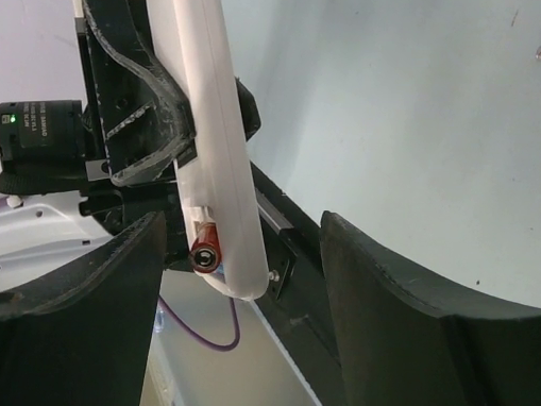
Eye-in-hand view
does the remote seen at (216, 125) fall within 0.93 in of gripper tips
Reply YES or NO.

NO

